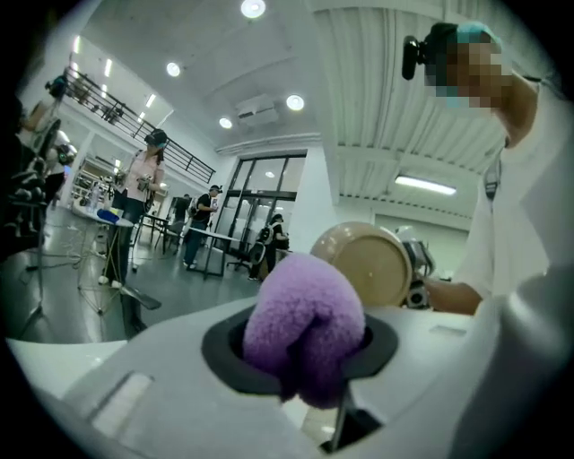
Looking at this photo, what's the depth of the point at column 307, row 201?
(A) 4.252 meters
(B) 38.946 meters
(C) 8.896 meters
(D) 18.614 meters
A

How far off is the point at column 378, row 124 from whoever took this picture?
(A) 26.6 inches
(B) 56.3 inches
B

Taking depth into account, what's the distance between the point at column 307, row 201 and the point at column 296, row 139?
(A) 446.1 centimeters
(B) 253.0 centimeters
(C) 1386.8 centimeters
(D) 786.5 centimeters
B

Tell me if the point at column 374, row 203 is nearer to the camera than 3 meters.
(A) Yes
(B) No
B

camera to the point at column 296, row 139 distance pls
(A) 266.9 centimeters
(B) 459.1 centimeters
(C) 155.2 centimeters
B

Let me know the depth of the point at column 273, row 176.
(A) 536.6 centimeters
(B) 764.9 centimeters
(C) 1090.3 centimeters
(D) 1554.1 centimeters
A

